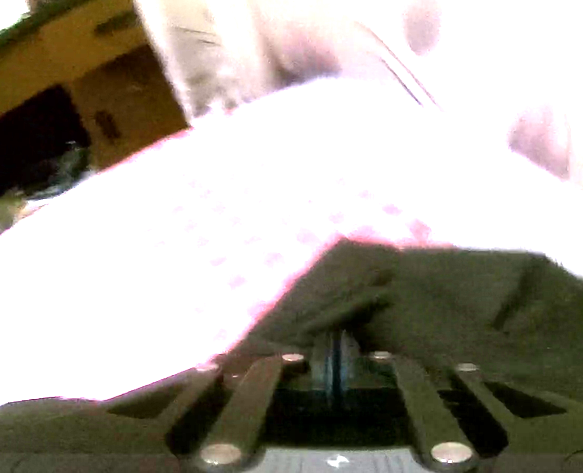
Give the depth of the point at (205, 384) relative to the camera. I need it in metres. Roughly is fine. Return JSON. {"answer_m": 0.08}
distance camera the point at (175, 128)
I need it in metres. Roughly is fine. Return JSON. {"answer_m": 0.84}
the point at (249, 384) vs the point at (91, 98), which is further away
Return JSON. {"answer": "point at (91, 98)"}
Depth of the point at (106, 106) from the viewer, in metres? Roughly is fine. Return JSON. {"answer_m": 0.74}
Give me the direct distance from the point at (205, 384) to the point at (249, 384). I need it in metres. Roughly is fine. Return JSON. {"answer_m": 0.01}
